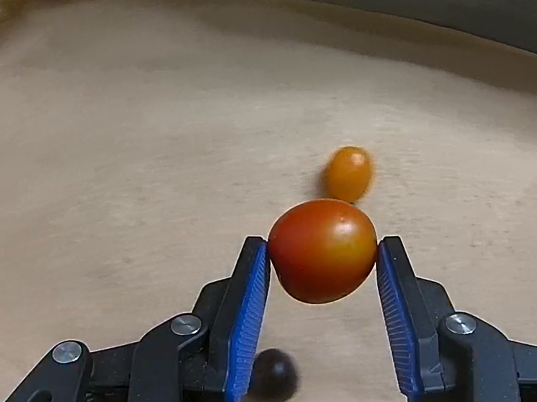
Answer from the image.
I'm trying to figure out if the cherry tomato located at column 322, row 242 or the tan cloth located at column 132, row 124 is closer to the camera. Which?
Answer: cherry tomato
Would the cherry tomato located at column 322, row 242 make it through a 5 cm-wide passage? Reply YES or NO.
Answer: YES
